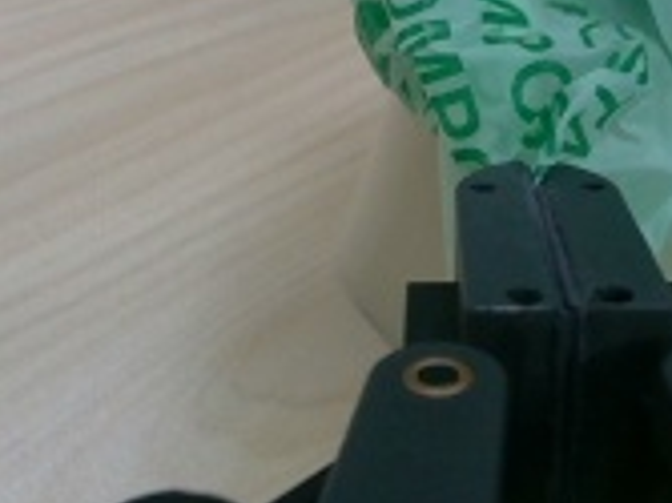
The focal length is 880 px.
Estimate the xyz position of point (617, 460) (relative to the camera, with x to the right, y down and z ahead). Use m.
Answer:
(0.027, 0.020, 0.082)

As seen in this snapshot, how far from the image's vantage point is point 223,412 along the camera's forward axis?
8.69 inches

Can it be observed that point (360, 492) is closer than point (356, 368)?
Yes

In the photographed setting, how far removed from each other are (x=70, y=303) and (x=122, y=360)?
20 millimetres

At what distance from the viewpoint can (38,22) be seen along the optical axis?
0.273 m

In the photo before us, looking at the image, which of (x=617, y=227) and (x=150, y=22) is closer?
(x=617, y=227)

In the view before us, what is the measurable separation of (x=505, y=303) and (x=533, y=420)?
0.037 ft

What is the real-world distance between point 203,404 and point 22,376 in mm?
41

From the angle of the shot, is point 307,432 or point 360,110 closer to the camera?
point 307,432

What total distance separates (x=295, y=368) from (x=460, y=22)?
119mm

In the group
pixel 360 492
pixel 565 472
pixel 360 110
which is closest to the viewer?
pixel 360 492

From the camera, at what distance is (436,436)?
0.219 feet

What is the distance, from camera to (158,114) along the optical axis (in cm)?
26.5

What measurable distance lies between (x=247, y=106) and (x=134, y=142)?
36 millimetres

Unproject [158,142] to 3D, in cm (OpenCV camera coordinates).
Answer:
(-5.0, -3.2, 25.9)

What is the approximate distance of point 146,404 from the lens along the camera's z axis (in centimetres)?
21.8

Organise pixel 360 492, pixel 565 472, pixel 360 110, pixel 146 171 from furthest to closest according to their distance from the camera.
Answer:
pixel 360 110 → pixel 146 171 → pixel 565 472 → pixel 360 492

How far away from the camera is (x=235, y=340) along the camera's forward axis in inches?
9.11

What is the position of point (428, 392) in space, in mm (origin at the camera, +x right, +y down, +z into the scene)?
(8, 11, 72)

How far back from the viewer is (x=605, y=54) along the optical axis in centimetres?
14.0

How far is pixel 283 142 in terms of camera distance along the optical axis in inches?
10.61

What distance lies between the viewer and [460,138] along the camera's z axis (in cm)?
13.8
